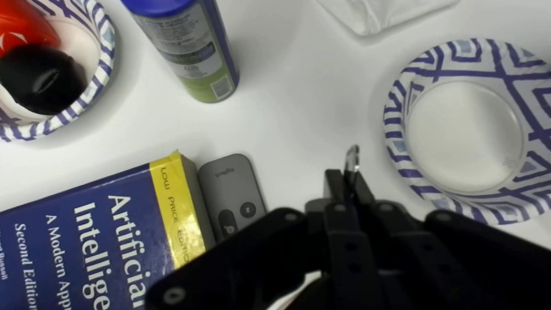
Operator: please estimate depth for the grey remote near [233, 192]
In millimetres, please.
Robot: 295 mm.
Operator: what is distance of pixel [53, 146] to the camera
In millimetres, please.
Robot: 316 mm.
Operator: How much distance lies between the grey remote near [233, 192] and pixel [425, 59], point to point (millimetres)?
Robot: 190 mm.
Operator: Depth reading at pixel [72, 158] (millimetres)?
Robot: 313 mm.
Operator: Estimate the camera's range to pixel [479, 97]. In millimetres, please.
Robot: 303 mm.
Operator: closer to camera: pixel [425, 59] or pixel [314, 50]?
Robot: Pixel [425, 59].
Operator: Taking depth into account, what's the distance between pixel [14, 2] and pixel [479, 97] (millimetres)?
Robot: 402 mm.
